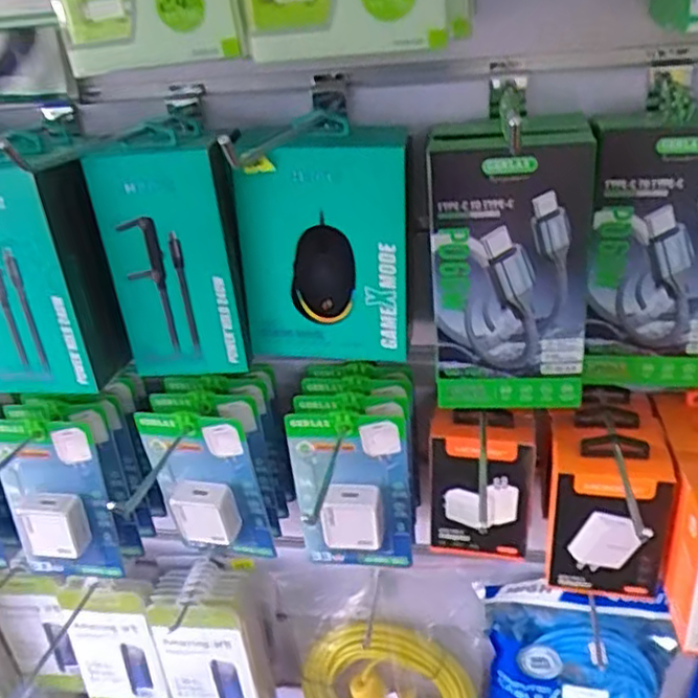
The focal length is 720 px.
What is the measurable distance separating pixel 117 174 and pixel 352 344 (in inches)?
7.49

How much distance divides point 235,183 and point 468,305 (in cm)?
16.8

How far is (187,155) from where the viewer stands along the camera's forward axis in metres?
0.456

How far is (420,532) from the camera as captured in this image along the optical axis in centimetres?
63.6

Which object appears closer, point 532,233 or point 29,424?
point 532,233

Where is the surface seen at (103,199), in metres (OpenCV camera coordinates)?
(-0.156, -0.095, 0.459)

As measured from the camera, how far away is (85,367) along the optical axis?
1.640 feet

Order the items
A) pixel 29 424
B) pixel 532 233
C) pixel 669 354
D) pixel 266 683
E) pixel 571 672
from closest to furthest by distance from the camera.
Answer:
pixel 532 233
pixel 669 354
pixel 29 424
pixel 571 672
pixel 266 683

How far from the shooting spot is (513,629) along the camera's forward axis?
672 millimetres

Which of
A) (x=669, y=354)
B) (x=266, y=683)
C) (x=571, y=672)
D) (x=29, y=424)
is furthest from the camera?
(x=266, y=683)

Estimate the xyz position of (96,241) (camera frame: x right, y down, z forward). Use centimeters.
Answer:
(-16.7, -7.1, 47.9)

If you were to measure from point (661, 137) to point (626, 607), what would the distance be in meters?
0.416

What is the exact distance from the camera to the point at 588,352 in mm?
479

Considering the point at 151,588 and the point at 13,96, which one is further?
the point at 151,588

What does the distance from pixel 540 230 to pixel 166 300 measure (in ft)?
0.829

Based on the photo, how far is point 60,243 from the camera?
49.1 centimetres

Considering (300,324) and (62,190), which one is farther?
(300,324)

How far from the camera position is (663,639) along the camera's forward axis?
2.098 ft

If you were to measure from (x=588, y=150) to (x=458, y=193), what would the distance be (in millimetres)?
73

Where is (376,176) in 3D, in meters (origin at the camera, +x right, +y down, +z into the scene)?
(0.017, -0.107, 0.448)

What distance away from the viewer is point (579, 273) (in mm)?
434

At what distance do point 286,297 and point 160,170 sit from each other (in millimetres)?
118

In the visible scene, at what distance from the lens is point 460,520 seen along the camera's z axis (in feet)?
1.754
